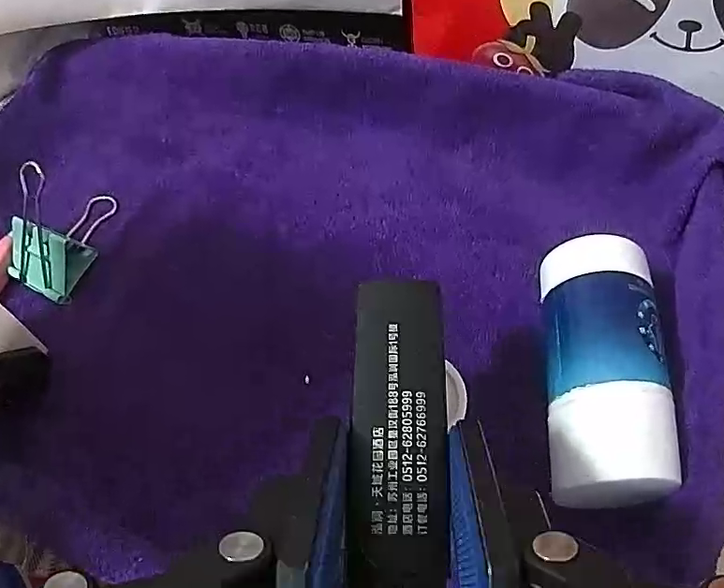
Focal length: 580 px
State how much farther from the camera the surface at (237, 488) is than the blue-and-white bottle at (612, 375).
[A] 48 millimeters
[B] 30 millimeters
B
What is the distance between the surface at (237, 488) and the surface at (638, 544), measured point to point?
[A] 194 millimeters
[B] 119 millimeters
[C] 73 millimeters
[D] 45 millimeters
B
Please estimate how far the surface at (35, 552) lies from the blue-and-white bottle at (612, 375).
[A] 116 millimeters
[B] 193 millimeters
B
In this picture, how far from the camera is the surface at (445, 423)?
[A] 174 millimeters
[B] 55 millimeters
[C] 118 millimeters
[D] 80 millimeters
C
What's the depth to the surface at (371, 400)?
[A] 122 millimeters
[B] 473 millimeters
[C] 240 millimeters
A
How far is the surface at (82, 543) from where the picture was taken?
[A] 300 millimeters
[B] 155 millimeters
B
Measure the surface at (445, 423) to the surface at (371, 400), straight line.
16 millimeters
